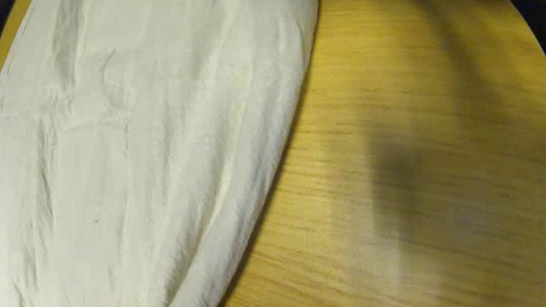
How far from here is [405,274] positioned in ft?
0.253

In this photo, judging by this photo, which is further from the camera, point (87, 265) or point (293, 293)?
point (87, 265)

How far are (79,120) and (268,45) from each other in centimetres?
12.2

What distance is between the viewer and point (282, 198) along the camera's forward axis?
10.0cm

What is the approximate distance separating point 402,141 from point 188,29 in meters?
0.101

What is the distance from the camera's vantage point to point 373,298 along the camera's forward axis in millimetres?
79

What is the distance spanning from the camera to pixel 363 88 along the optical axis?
0.093 metres

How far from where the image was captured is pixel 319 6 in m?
0.103

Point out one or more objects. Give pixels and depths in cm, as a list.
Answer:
- wooden table (407, 191): 8.2 cm
- trousers (151, 123): 12.6 cm

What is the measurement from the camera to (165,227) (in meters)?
0.112

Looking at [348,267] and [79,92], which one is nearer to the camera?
[348,267]

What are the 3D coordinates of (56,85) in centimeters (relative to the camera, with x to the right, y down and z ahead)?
(-13.8, -6.2, 17.6)

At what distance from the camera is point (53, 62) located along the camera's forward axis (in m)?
0.184

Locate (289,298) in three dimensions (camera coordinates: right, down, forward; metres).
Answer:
(0.008, 0.051, 0.091)

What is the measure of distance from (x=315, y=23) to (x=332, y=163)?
0.181 feet

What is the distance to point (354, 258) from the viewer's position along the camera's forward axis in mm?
85

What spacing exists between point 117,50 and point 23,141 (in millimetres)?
130
